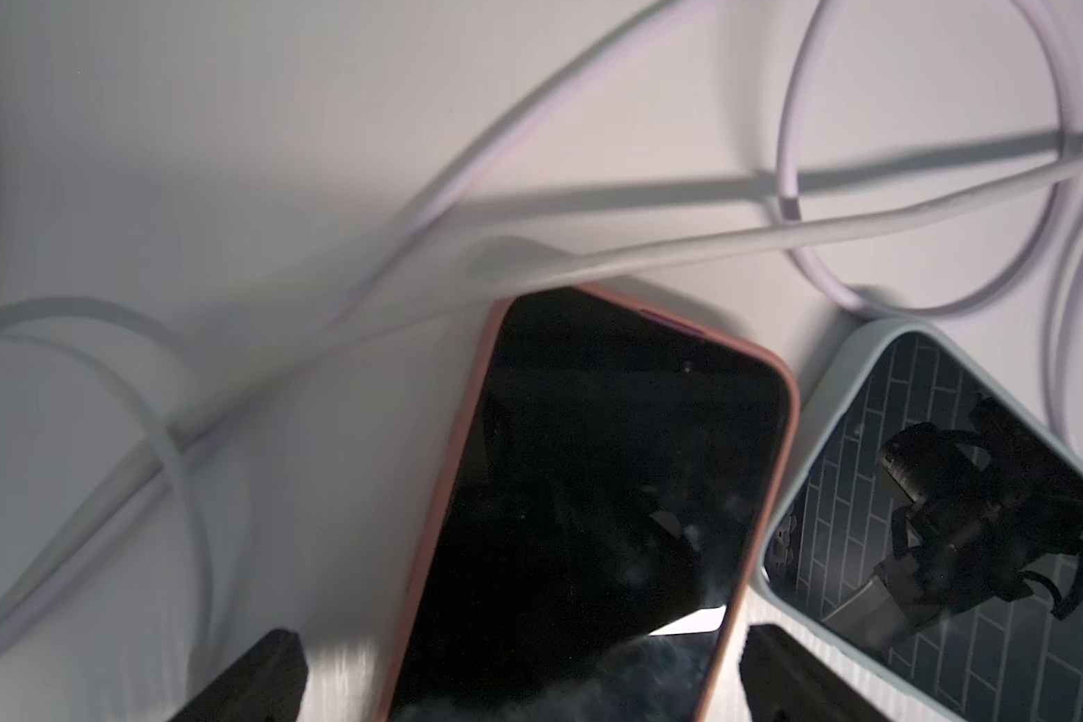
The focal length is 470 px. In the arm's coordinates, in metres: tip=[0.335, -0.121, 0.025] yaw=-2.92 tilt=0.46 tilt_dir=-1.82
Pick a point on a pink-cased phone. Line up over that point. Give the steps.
Pink-cased phone: pixel (593, 499)
Where the gripper would land: (526, 612)
Gap right in the image ≈ 0.015 m
Gap up in the image ≈ 0.021 m
Image right, in the arm's axes = (cos(yaw), sin(yaw)) = (cos(-2.92), sin(-2.92)) = (-0.976, -0.220)
Image up, in the arm's axes = (-sin(yaw), cos(yaw)) = (0.220, -0.976)
Move = gap right × image right + gap up × image up = 0.015 × (-0.976, -0.220) + 0.021 × (0.220, -0.976) = (-0.010, -0.024) m
New position = tip + move = (0.335, -0.121) + (-0.010, -0.024) = (0.325, -0.145) m
Distance to move = √((-0.010)² + (-0.024)²) = 0.026 m
Lined up before the move (within 0.02 m)? 0.026 ≥ 0.02, so no
